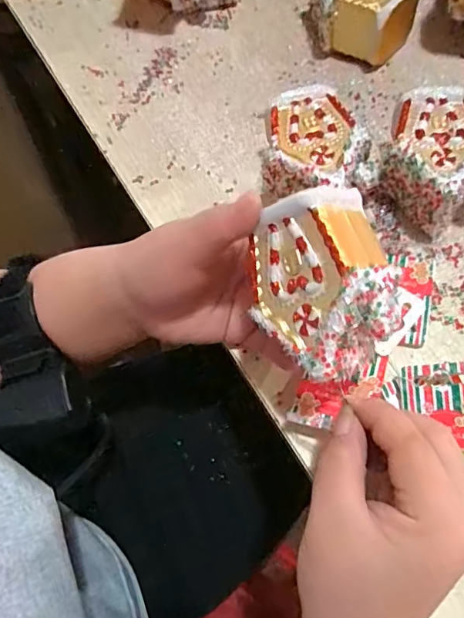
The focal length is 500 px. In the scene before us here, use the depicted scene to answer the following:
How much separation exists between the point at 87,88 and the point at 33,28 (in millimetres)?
90

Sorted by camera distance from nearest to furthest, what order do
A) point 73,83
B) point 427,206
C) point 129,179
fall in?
point 427,206, point 129,179, point 73,83

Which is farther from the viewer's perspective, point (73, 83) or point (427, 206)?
point (73, 83)

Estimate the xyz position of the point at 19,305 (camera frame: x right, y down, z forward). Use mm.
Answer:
(-117, -1, 296)

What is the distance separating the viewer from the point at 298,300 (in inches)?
8.79

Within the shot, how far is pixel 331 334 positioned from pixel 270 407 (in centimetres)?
8.8

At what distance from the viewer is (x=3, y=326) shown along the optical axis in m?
0.30

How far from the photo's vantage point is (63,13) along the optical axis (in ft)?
1.51

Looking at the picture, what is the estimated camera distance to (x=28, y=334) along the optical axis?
298 millimetres

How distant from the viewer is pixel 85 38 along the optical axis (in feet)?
1.44

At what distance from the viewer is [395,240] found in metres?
0.32

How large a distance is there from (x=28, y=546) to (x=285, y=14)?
0.43 meters

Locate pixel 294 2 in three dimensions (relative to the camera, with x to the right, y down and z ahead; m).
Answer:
(0.057, -0.258, 0.431)

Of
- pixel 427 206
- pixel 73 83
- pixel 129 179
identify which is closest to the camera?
pixel 427 206

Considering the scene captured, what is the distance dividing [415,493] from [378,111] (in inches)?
11.29

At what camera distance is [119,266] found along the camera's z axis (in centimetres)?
28.0

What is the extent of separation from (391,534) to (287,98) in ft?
0.87

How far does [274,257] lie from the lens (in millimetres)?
230

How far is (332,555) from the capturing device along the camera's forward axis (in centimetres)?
19.2

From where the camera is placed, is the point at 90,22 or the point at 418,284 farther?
the point at 90,22

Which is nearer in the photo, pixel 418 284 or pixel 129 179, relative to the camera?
pixel 418 284

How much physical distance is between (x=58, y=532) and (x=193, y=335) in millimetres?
124

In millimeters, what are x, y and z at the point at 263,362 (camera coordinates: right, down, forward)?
(21, 33, 292)
